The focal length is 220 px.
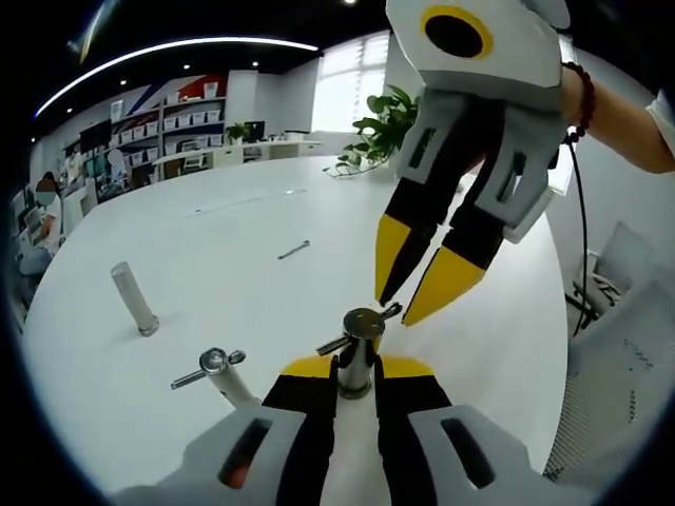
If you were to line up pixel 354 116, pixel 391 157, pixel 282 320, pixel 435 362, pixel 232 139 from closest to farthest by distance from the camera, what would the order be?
pixel 435 362, pixel 282 320, pixel 391 157, pixel 232 139, pixel 354 116

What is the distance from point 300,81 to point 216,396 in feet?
16.998

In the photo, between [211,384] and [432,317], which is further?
[432,317]

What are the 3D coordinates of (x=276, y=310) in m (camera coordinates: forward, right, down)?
(0.183, -0.065, 0.047)

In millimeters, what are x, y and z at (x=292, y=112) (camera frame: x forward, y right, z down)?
(3966, -1284, -3127)

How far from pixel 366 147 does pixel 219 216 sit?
20.66 inches

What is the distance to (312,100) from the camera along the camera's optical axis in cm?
346.1

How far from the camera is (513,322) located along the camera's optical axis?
7.39 inches

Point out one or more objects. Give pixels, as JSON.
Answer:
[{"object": "window", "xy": [334, 98]}, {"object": "curved light strip", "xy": [181, 43]}]

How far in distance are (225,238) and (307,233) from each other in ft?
0.398

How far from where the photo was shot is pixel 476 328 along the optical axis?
181 mm

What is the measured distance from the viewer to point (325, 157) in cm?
111.6

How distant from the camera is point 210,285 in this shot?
195mm

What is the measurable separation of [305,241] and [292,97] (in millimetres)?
5089

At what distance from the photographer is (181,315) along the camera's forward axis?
15.4 centimetres

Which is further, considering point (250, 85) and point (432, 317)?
point (250, 85)

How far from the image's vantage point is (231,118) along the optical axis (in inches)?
144.23

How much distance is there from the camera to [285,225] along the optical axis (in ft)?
1.087
